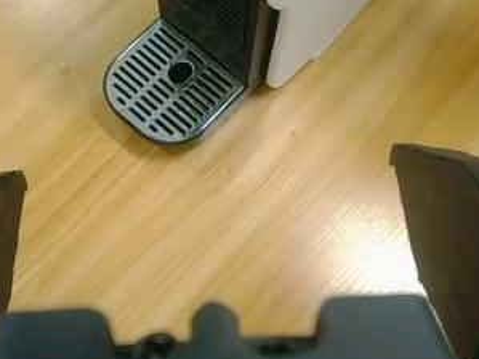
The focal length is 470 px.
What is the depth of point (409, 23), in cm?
37.2
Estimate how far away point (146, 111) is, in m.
0.33
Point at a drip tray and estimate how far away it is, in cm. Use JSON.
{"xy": [165, 85], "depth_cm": 33.2}
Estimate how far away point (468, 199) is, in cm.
8.9
